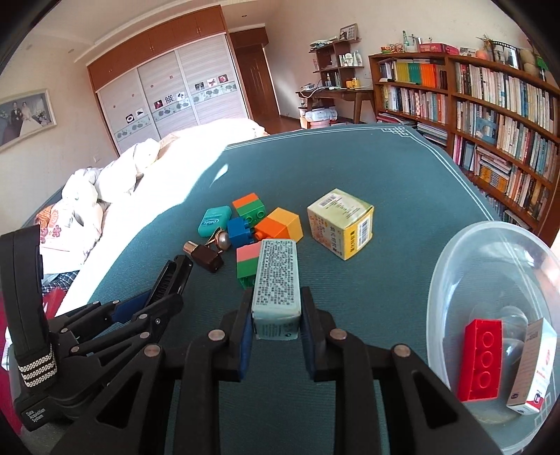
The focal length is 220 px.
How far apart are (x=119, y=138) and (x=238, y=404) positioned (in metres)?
3.803

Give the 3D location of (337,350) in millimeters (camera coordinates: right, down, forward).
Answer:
(23, 40, 69)

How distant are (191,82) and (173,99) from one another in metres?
0.376

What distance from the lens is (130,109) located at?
7.493 ft

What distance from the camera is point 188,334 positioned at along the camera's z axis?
17.8 centimetres

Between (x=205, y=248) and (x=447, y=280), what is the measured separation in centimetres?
23.8

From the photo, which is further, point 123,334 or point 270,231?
point 270,231

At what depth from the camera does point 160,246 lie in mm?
289

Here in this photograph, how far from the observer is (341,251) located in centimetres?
19.7

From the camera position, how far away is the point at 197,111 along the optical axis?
8.857ft

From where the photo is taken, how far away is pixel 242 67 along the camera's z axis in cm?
356.9

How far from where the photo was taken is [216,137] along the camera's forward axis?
34.24 inches

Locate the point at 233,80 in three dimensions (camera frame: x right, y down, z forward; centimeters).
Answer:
(-63.3, -240.2, 255.2)

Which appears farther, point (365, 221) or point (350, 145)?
point (350, 145)

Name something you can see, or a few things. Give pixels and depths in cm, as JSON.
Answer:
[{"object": "bench", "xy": [403, 168], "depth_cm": 29.5}]

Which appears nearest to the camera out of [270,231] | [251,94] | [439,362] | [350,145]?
[439,362]

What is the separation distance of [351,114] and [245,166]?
7.643ft

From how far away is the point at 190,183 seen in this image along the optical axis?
43.2cm
